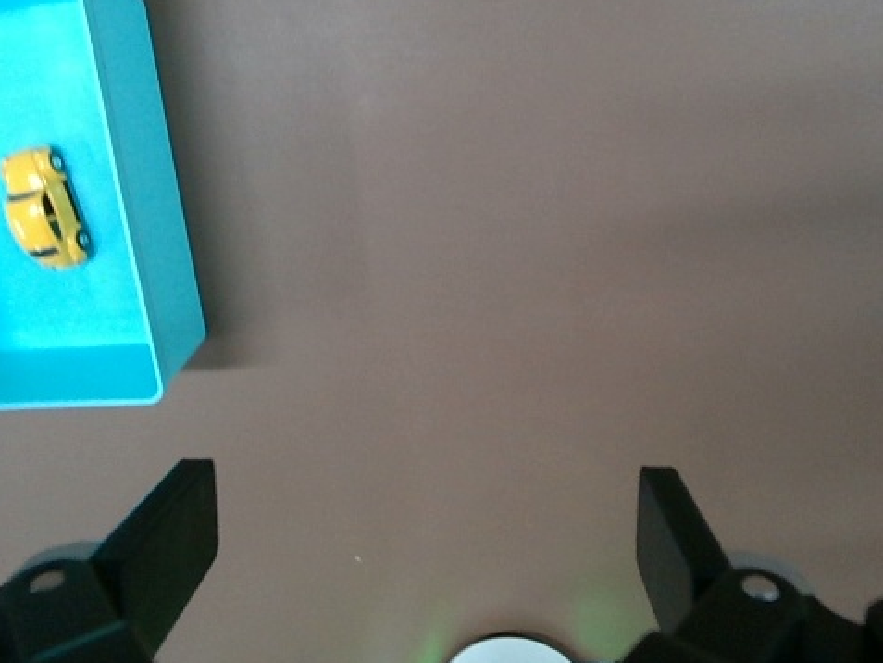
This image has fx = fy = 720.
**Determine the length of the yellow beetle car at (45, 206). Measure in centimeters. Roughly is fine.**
~10 centimeters

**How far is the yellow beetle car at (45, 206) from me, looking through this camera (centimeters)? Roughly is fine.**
~59 centimeters

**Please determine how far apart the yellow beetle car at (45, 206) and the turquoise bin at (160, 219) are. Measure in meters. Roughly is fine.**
~0.11 meters

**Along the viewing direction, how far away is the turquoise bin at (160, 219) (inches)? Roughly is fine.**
~22 inches

